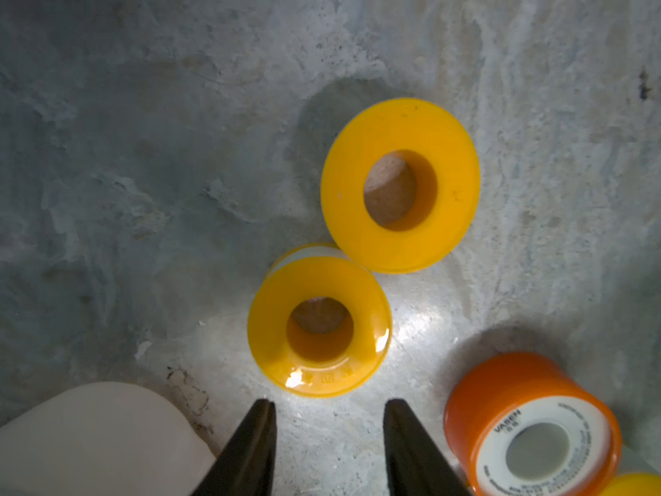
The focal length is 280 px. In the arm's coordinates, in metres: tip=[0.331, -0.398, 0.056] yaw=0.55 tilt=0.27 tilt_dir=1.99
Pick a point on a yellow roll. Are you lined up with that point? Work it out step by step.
Yellow roll: pixel (319, 366)
Where the gripper would land: (329, 365)
Gap right in the image: about -0.004 m
Gap up in the image: about 0.000 m
Image right, in the arm's axes = (cos(yaw), sin(yaw)) = (cos(0.55), sin(0.55)) = (0.853, 0.523)
Image up, in the arm's axes = (-sin(yaw), cos(yaw)) = (-0.523, 0.853)
Move = gap right * image right + gap up * image up = -0.004 * (0.853, 0.523) + 0.000 * (-0.523, 0.853) = (-0.003, -0.002) m
New position = tip + move = (0.331, -0.398) + (-0.003, -0.002) = (0.328, -0.400) m
Distance to move = sqrt((-0.003)^2 + (-0.002)^2) = 0.004 m
Lined up (within 0.02 m)? 0.004 < 0.02, so yes
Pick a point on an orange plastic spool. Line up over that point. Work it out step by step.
Orange plastic spool: pixel (531, 435)
Where the gripper would land: (329, 365)
Gap right in the image: about 0.098 m
Gap up in the image: about -0.040 m
Image right, in the arm's axes = (cos(yaw), sin(yaw)) = (cos(0.55), sin(0.55)) = (0.853, 0.523)
Image up, in the arm's axes = (-sin(yaw), cos(yaw)) = (-0.523, 0.853)
Move = gap right * image right + gap up * image up = 0.098 * (0.853, 0.523) + (-0.040) * (-0.523, 0.853) = (0.105, 0.017) m
New position = tip + move = (0.331, -0.398) + (0.105, 0.017) = (0.436, -0.381) m
Distance to move = sqrt(0.105^2 + 0.017^2) = 0.106 m
Lined up to begin with (within 0.02 m)? 0.106 >= 0.02, so no
